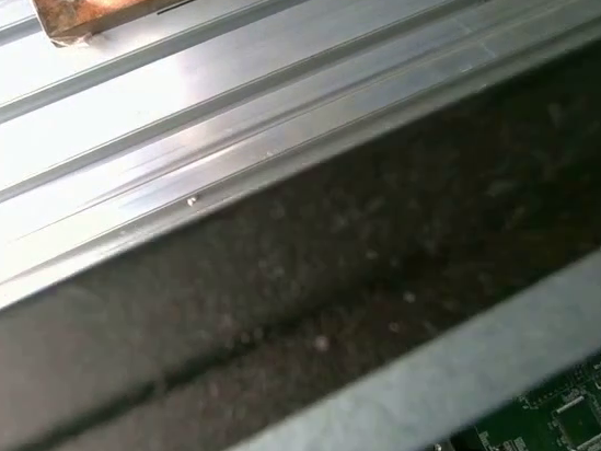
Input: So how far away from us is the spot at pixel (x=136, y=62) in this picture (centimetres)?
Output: ~21.0 cm
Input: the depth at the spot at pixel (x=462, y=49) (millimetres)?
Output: ~217 mm
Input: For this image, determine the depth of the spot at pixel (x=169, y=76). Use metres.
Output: ~0.210 m
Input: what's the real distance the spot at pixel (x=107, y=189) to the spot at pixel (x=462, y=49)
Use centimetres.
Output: ~18.7 cm
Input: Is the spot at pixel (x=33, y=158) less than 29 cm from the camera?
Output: Yes
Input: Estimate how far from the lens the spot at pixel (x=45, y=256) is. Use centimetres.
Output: ~19.2 cm
